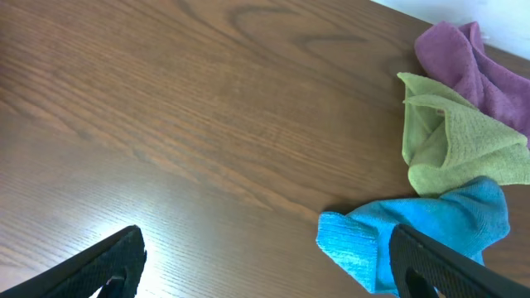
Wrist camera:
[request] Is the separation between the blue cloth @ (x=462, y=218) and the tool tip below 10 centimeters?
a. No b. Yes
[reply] a. No
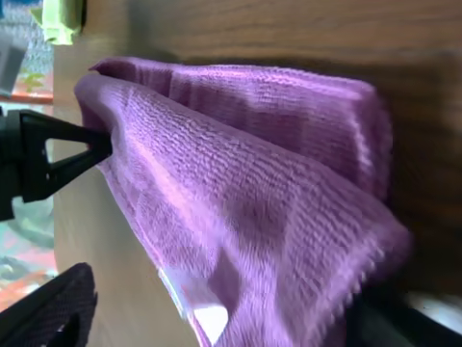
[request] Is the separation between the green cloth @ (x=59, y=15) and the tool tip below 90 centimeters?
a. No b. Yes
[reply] b. Yes
